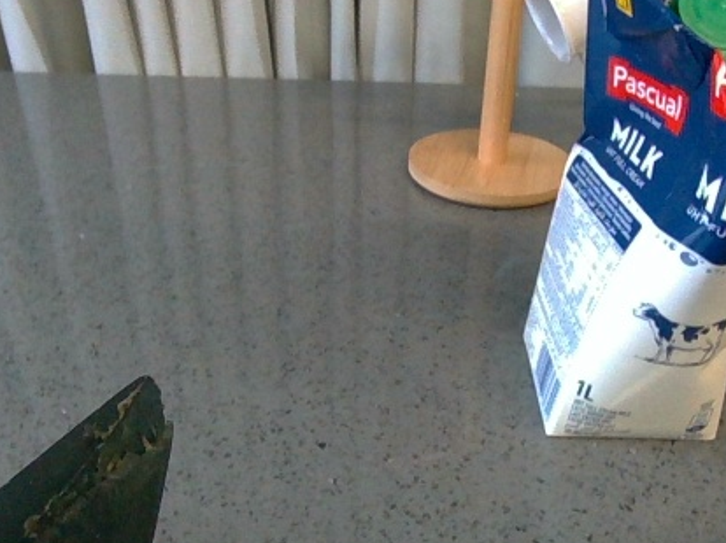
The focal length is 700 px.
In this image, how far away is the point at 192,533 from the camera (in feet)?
0.859

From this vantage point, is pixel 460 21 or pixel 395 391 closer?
pixel 395 391

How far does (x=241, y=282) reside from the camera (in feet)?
1.331

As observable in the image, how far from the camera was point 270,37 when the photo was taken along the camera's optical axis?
0.728 metres

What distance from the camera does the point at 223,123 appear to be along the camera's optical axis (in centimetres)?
62.4

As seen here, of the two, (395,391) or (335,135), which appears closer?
(395,391)

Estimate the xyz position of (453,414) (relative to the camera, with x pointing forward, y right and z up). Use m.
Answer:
(0.317, 0.041, -0.064)

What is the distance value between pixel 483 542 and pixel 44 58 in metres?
0.700

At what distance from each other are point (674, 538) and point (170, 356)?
23.5 centimetres

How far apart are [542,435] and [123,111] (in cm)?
50.1

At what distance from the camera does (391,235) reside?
0.455 m

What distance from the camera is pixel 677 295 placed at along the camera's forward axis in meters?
0.237

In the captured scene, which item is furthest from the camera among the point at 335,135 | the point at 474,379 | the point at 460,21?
the point at 460,21

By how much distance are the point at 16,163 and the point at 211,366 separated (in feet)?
1.006

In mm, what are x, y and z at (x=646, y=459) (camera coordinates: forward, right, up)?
(295, 120, -80)

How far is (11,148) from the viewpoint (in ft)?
1.863

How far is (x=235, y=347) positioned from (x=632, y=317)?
7.58 inches

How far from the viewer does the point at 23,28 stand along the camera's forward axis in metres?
0.722

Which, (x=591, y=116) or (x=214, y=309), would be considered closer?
(x=591, y=116)

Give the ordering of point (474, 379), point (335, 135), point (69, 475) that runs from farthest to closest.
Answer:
point (335, 135) → point (474, 379) → point (69, 475)

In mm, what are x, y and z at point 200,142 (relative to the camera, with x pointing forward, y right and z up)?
(584, -135, 108)

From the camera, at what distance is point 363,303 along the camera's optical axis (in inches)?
15.29

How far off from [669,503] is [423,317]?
152mm
